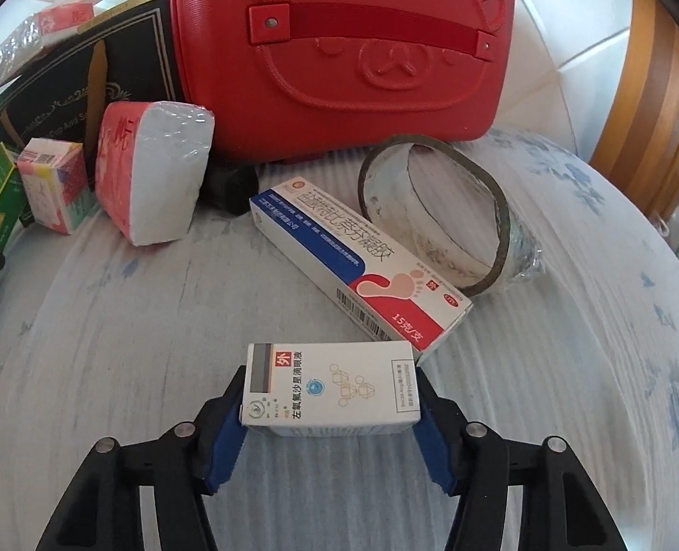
<question>what is distance of the red case at (337, 58) to the camera
In inches, please.</question>
<answer>6.3</answer>
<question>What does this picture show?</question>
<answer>A two-fingered gripper holds a small white medicine box over a covered table with another medicine box, a roll of tape, a tissue pack and a red bag on it.</answer>
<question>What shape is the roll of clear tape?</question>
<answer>A round, hollow ring</answer>
